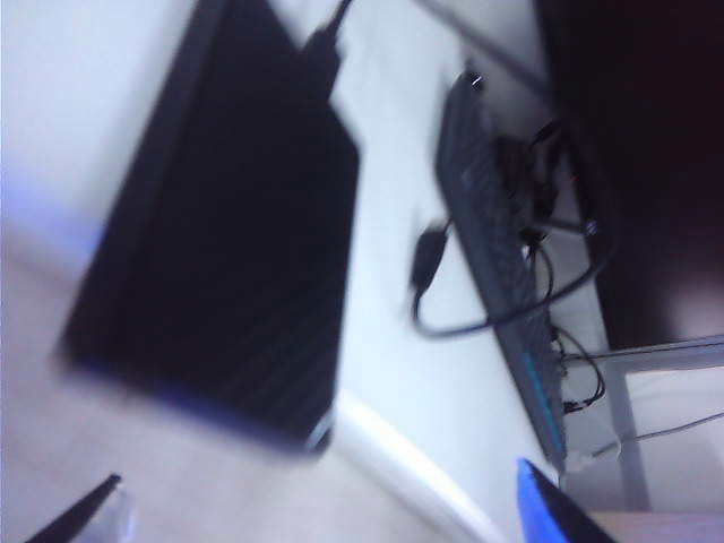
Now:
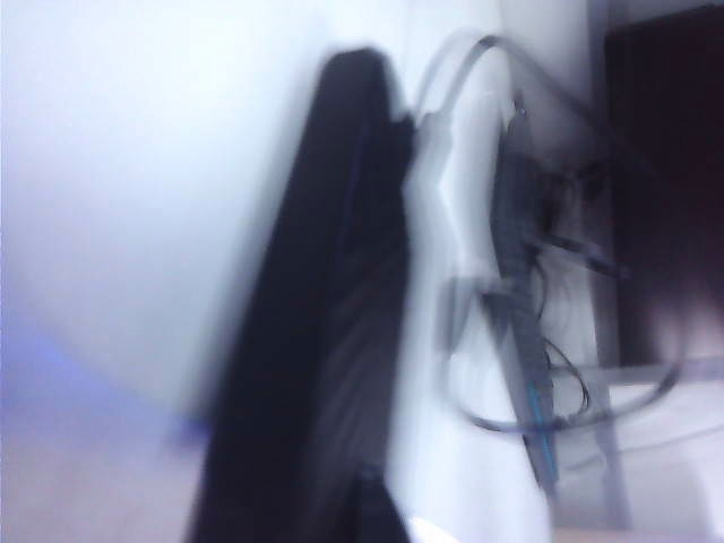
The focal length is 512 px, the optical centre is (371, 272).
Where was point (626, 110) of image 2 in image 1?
[592, 78]
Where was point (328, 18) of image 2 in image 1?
out of view
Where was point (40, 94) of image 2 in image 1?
out of view
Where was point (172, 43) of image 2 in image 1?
out of view
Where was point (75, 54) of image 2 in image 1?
out of view
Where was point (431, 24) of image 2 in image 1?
out of view
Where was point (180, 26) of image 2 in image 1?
out of view
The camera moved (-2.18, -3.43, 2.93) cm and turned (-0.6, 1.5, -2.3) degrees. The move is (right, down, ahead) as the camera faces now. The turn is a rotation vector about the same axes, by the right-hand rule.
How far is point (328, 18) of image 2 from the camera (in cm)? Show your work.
Match in image 1: out of view, so can't triangulate
Depth by eye: about 15.2 cm
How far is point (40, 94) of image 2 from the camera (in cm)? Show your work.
Match in image 1: out of view, so can't triangulate
Depth by eye: about 6.5 cm
